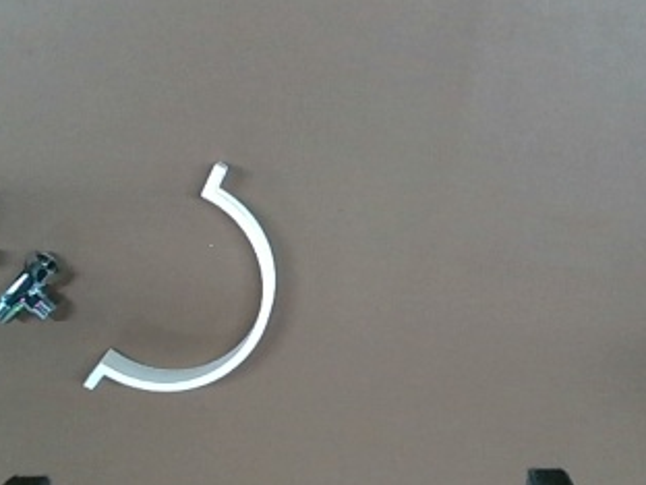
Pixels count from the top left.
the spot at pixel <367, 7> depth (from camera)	56.6 cm
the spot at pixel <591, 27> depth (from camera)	56.6 cm
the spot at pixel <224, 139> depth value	58.7 cm
